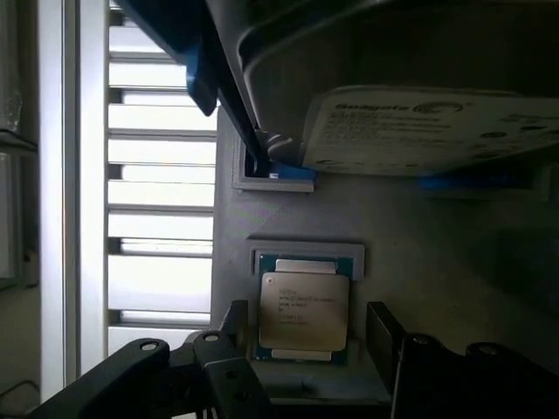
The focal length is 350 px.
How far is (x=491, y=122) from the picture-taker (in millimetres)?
69

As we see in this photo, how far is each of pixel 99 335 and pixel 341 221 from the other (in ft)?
0.477

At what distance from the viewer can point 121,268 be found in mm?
186

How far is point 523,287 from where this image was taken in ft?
0.506

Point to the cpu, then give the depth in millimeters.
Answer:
(304, 310), 162 millimeters

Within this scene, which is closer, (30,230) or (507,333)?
(507,333)

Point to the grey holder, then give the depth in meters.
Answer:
[358,260], 0.164 meters

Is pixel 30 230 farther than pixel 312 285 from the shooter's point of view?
Yes

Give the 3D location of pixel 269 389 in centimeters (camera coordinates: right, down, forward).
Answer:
(-0.5, 9.2, 17.8)

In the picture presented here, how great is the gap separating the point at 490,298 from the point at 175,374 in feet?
0.519

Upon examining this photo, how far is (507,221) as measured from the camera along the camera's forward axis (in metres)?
0.172

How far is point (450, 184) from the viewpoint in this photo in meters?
0.160

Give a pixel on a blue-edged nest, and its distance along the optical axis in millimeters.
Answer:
[307, 258], 166 millimeters

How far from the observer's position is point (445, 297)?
175 mm

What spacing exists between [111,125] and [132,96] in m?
0.019

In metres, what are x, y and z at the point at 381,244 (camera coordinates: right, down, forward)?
(0.052, 0.016, 0.174)

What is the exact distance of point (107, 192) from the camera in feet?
0.609

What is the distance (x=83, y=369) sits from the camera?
189 millimetres

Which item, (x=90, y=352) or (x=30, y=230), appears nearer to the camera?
(x=90, y=352)

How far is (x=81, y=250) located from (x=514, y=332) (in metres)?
0.233
